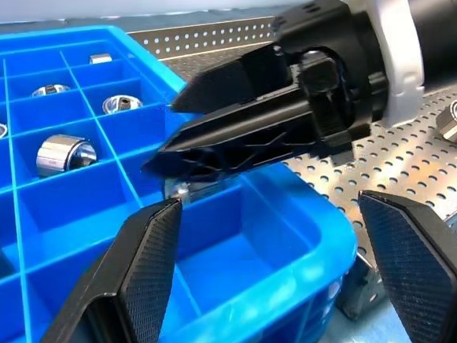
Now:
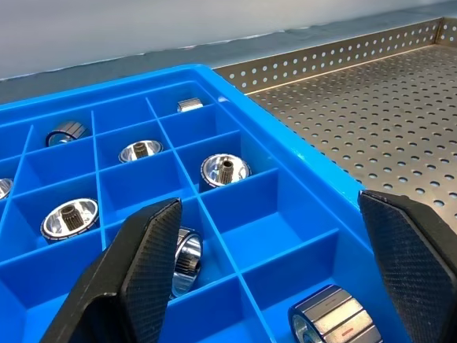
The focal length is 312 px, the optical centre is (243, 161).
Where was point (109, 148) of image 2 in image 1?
[21, 88]
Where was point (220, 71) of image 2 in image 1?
[135, 35]
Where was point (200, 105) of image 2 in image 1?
[110, 59]
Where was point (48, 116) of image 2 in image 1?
out of view
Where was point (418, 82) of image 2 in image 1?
hidden
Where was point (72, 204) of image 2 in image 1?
out of view
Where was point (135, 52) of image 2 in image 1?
[54, 17]
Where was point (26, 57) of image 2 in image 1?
out of view
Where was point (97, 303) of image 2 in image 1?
on the gripper
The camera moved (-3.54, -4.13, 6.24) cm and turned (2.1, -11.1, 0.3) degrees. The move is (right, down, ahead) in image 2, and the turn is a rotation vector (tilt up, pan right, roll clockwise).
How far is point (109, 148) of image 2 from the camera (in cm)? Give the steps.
Same point in image 1: (21, 88)
Lens distortion: small
With the camera's turn undone = (21, 88) rotated by (-2.1, 11.1, -0.3) degrees = (103, 108)
Disparity in y = 108 - 148 = -40 px
Pixels from centre = 108 - 161 = -53 px
Depth = (focal length × move down - pixels from centre × move ahead) / disparity = (312 × (-4.13) - (-53) × 6.24) / (-40) = (-1288.56 - (-330.72)) / (-40) = -957.84 / (-40) = 23.9 cm
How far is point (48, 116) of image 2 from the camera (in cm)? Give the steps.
Same point in image 1: out of view, so can't triangulate
Estimated depth ≈ 24.6 cm
